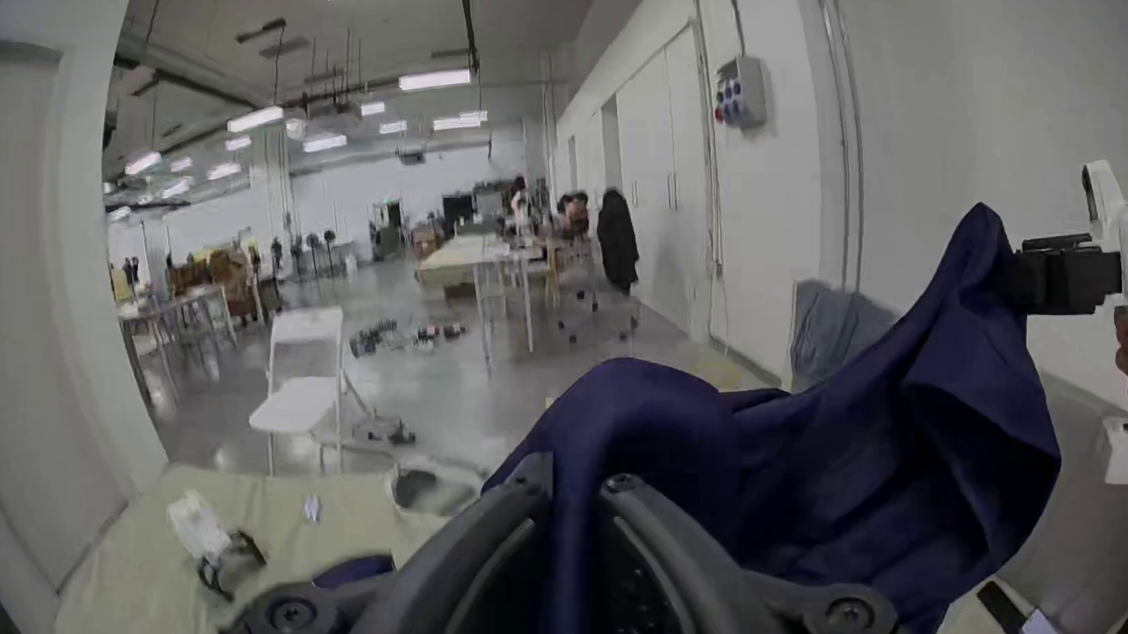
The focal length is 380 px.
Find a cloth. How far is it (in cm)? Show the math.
Position in the image: (617, 237)
Edges: (608, 189), (625, 292)
Span in pixels = √((625 - 608)² + (292 - 189)²) = 104 px
Physical span ≈ 80.7 cm
Depth = focal length × physical span / span in pixels = 380 × 80.7 / 104 = 294.9 cm
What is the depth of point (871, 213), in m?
1.500
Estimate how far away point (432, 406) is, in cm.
214.8
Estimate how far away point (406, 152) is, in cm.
524.5
